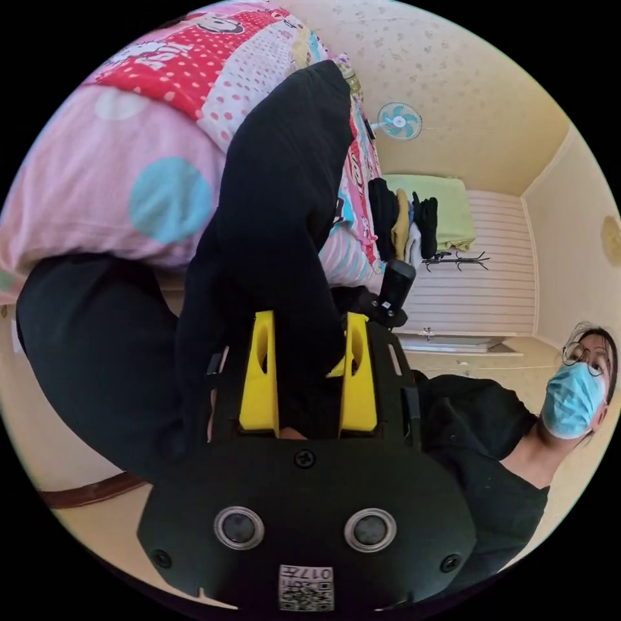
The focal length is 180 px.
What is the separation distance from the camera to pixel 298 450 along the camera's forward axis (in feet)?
0.158

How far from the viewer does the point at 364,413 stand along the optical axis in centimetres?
6.5

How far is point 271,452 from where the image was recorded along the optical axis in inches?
1.87

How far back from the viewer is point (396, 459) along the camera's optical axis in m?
0.044

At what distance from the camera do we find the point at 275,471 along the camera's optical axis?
43mm

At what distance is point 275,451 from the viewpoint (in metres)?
0.048

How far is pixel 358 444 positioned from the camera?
5.0 centimetres

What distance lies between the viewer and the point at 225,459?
0.145 feet

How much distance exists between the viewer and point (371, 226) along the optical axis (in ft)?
1.861

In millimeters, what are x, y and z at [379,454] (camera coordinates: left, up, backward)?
(-21, -43, -46)
